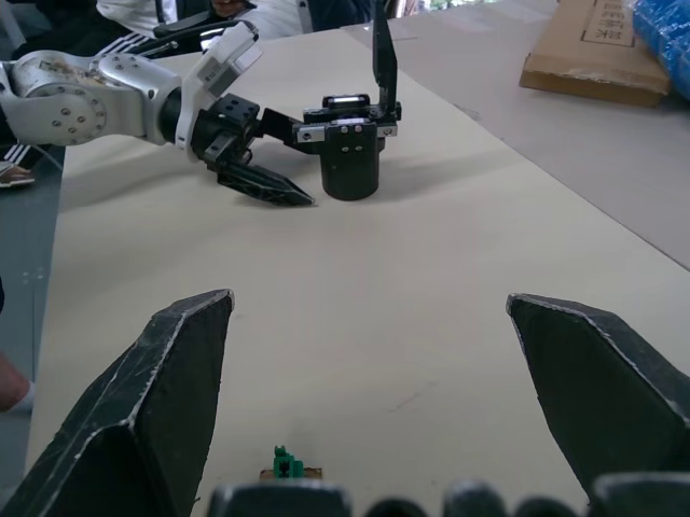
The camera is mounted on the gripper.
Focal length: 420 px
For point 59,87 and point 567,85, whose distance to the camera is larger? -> Point 567,85.
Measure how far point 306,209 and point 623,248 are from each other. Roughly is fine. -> 9in.
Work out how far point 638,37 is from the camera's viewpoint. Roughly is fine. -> 19in.
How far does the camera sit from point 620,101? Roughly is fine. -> 17in.
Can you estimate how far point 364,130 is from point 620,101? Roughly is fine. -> 12in.
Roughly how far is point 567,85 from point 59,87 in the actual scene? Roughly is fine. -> 18in.
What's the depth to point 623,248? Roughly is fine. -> 11in.
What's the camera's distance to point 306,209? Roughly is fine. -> 13in.
